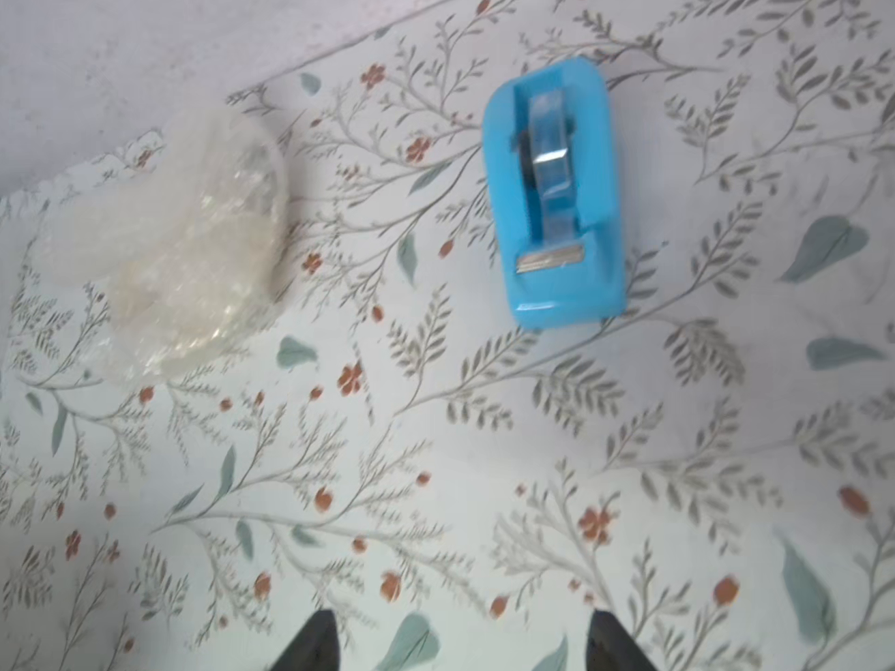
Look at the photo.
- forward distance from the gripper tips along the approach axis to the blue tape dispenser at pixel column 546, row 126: 14.2 cm
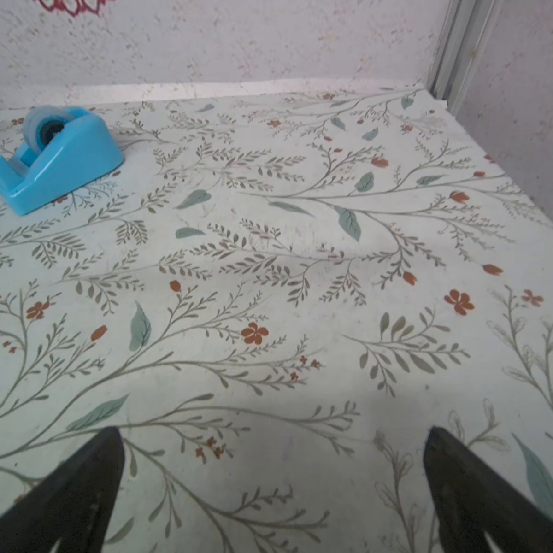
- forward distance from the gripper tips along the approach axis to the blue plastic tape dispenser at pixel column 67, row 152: 20.7 cm
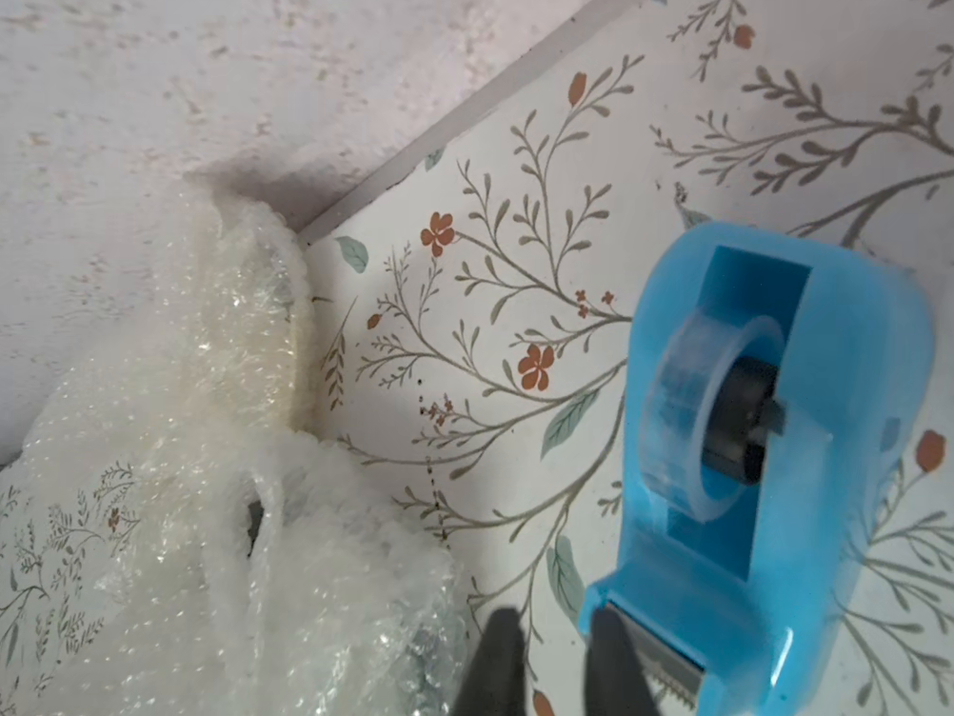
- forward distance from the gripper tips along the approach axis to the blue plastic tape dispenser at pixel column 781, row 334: 5.4 cm
